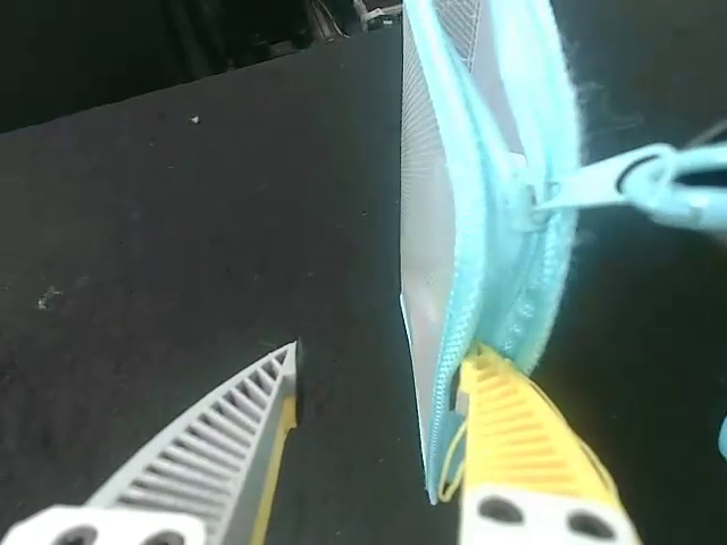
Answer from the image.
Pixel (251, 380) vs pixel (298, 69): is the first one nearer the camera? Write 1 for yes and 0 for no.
1
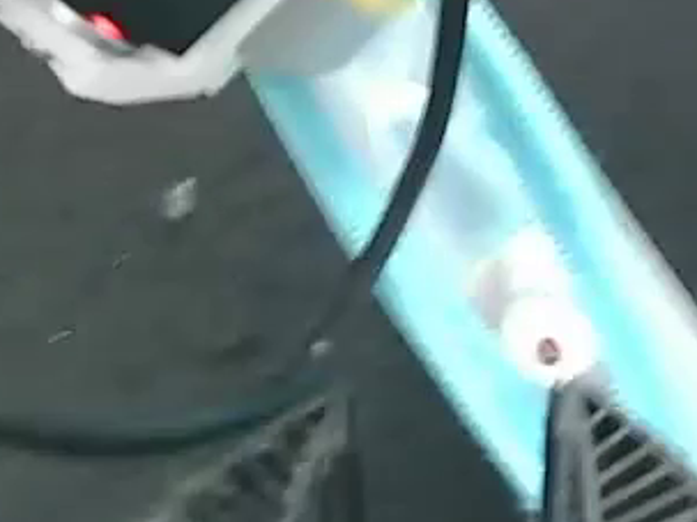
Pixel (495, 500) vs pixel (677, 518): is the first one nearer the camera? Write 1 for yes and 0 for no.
0
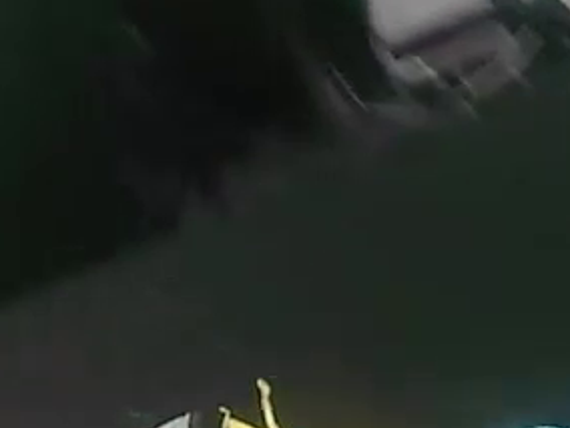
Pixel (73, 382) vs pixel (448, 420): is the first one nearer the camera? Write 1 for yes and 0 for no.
0
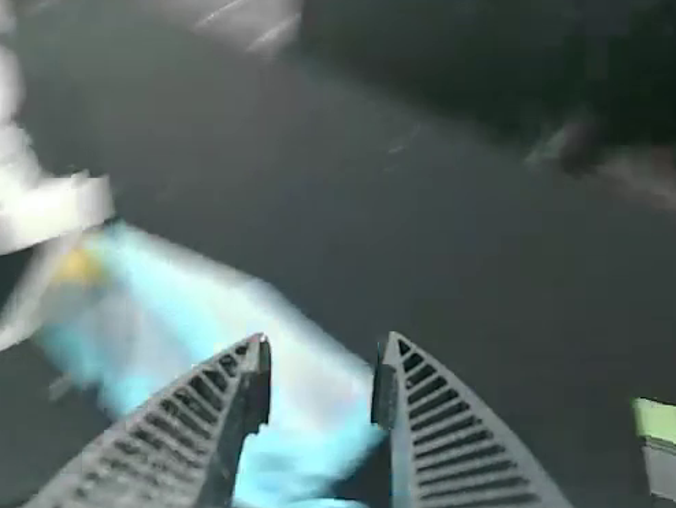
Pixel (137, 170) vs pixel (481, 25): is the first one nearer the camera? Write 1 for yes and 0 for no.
1
